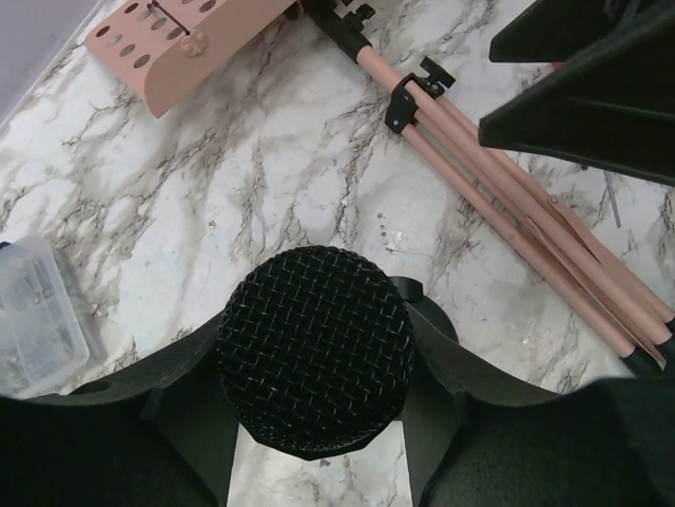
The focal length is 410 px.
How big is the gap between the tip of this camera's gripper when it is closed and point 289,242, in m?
0.257

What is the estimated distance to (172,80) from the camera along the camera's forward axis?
0.328 m

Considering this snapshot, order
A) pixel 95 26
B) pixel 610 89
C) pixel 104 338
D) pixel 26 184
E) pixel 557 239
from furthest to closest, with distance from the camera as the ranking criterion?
pixel 95 26 > pixel 26 184 > pixel 104 338 > pixel 557 239 > pixel 610 89

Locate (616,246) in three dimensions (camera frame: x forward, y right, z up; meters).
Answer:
(0.370, 0.249, 0.011)

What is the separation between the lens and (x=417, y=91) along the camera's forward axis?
36.6cm

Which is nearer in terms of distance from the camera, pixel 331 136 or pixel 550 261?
pixel 550 261

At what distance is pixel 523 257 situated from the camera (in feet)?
1.215

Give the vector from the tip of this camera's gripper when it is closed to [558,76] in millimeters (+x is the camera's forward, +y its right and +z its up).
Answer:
(1, 87, 86)

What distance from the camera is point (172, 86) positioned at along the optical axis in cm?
33.0

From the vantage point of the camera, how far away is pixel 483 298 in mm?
369

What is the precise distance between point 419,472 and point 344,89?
0.408 m

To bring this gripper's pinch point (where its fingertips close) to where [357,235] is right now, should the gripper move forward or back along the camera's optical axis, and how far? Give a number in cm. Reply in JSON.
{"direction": "forward", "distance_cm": 24.7}

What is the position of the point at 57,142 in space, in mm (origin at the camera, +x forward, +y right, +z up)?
(456, -317, 130)

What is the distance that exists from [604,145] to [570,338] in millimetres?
243

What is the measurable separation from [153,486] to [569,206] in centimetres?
40.7

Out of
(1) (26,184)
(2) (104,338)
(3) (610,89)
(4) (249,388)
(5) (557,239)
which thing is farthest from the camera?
(1) (26,184)

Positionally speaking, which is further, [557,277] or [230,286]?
[230,286]

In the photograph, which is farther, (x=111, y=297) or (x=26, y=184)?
(x=26, y=184)

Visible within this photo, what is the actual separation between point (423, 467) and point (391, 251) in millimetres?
297

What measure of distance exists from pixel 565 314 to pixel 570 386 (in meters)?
0.060

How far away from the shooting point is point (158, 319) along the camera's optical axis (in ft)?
1.287

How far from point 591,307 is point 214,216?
13.90 inches

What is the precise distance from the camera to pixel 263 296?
0.360 feet

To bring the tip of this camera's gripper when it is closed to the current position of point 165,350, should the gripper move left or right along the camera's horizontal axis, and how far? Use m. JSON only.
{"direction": "left", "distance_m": 0.035}

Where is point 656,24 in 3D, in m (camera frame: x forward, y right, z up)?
(0.128, 0.099, 0.073)

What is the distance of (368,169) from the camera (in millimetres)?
412

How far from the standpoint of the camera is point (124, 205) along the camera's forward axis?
427 millimetres
